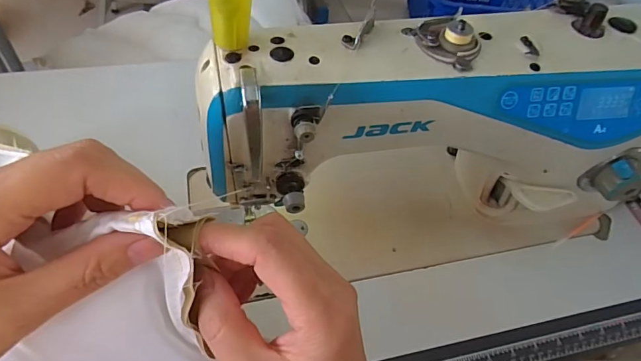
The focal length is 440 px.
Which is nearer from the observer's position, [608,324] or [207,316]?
[207,316]

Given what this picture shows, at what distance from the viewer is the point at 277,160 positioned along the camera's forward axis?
356 millimetres

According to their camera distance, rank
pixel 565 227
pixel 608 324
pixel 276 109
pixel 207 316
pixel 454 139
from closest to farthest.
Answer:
pixel 207 316
pixel 276 109
pixel 454 139
pixel 608 324
pixel 565 227

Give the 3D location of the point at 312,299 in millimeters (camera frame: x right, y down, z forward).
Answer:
(-3, 49, 183)

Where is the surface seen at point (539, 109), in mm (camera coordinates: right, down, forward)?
(177, -58, 352)

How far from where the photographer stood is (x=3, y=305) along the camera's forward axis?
0.157 m

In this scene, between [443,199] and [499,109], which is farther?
[443,199]

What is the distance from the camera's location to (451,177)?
0.551 meters

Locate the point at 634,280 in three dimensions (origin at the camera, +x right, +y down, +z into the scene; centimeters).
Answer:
(33.6, 10.7, 46.4)

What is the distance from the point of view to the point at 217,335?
0.190m

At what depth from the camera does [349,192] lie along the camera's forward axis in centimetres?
51.1

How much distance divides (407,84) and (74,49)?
33.24 inches

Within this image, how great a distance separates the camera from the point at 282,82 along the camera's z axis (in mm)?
309

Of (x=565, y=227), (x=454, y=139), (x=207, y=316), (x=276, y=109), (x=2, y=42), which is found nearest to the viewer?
(x=207, y=316)

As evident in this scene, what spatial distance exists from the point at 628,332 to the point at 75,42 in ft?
3.490

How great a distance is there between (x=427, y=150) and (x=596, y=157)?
0.669 ft

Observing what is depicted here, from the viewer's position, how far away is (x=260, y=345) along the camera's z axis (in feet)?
0.630

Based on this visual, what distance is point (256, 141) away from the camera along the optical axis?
11.62 inches

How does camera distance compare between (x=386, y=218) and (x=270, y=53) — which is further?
(x=386, y=218)

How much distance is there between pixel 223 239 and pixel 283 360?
0.059 metres

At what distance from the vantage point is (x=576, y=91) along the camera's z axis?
351 millimetres

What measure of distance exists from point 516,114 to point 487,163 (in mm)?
109

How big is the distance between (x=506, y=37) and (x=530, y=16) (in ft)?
0.178
